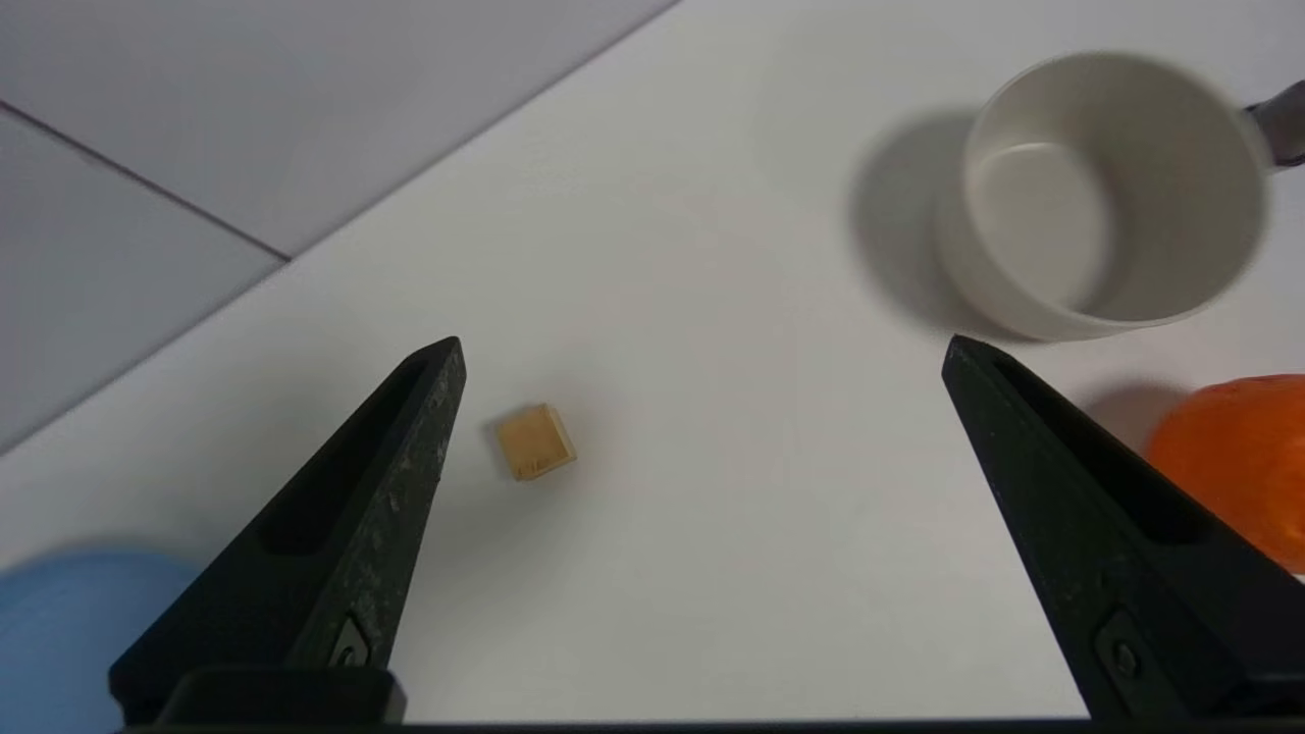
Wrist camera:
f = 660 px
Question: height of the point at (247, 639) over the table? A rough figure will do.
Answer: about 24 centimeters

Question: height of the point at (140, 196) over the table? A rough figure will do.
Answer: about 9 centimeters

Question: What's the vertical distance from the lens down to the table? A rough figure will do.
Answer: about 30 centimeters

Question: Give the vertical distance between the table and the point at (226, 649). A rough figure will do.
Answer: about 24 centimeters

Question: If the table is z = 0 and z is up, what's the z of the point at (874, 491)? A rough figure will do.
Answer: about 0 centimeters

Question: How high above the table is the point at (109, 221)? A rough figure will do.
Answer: about 9 centimeters

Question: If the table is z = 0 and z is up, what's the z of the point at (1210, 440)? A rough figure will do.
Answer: about 5 centimeters

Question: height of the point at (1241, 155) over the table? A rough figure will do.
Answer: about 6 centimeters

